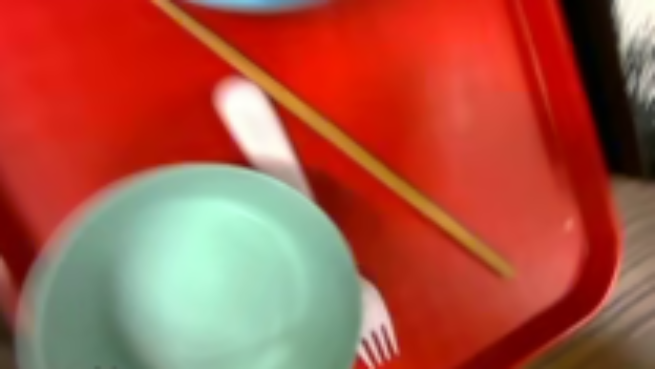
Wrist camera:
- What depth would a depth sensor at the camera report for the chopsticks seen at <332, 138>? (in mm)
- 246 mm.
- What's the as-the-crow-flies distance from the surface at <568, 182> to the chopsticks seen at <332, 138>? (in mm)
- 153 mm.
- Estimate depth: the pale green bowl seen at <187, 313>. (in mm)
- 227 mm.
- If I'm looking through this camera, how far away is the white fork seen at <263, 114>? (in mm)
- 232 mm.
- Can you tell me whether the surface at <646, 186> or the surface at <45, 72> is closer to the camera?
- The surface at <45, 72>.
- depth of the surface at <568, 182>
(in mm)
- 292 mm.
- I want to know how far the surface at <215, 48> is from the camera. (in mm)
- 228 mm.
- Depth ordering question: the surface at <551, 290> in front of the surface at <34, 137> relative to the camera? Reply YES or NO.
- NO.
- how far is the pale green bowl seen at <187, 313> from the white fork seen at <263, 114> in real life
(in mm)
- 96 mm.
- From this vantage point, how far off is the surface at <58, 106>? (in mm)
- 217 mm.
